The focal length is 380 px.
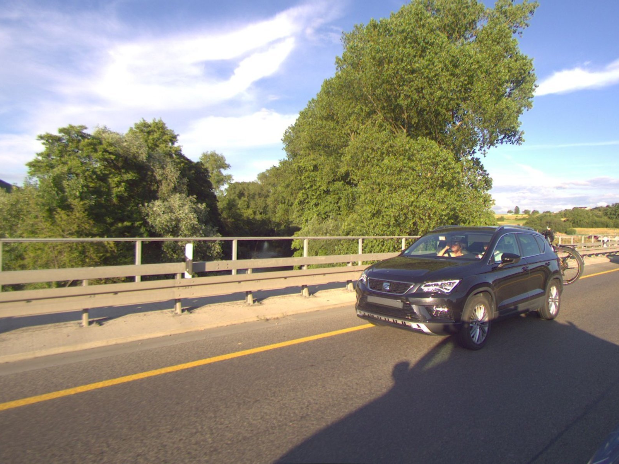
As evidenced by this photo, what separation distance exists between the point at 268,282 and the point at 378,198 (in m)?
26.9

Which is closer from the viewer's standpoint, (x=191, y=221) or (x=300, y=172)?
(x=191, y=221)

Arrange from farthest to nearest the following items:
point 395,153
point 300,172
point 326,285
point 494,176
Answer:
point 300,172 > point 494,176 > point 395,153 > point 326,285

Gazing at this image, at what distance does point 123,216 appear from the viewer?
41.3 metres

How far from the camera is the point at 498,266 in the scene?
5.15 meters

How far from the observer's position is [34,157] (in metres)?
38.4

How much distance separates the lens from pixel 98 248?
3442 cm

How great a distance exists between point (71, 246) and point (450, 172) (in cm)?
3156

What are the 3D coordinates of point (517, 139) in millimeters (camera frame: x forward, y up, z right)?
(37965, 9004, 21219)

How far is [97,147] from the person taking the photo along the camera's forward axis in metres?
38.9

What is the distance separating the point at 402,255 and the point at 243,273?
2833mm

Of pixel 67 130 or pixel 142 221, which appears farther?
pixel 142 221

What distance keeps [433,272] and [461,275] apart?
351 mm

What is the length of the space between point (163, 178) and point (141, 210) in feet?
17.0

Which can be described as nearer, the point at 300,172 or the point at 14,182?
the point at 14,182

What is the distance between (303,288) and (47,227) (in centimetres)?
3219

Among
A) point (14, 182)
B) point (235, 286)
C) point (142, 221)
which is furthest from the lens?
point (142, 221)

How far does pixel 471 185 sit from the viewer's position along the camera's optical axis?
32.2m

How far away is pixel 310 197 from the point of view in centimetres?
6843

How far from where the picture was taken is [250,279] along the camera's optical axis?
23.3ft

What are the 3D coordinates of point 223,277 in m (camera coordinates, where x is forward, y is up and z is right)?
(6.71, -0.76, -1.46)

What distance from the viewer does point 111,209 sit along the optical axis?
4094 cm

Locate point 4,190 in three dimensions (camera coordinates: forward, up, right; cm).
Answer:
(4263, 429, -3246)
